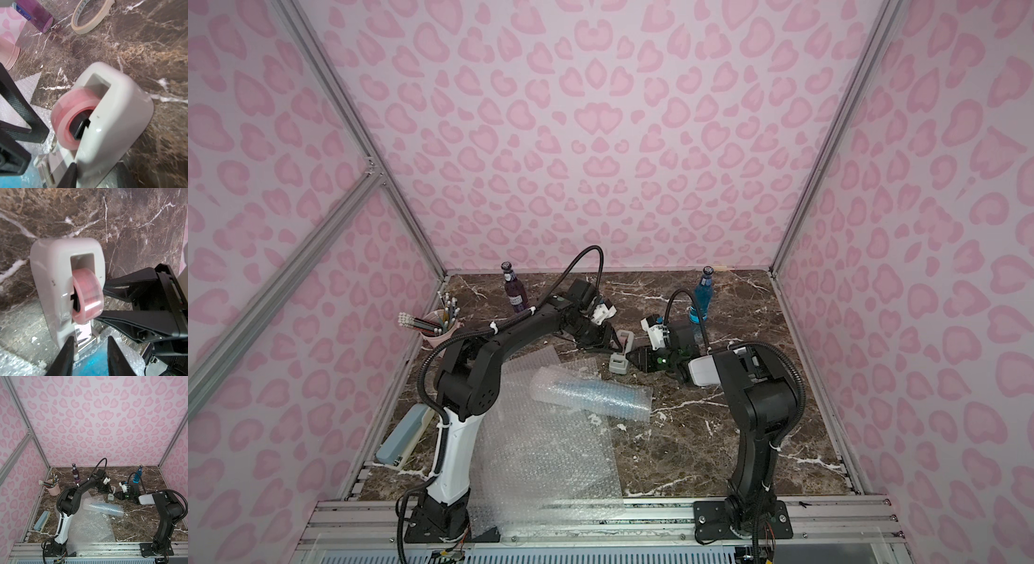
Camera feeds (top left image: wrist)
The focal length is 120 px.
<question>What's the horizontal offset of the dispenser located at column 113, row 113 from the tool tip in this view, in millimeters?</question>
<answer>Should be 10 millimeters to the right.</answer>
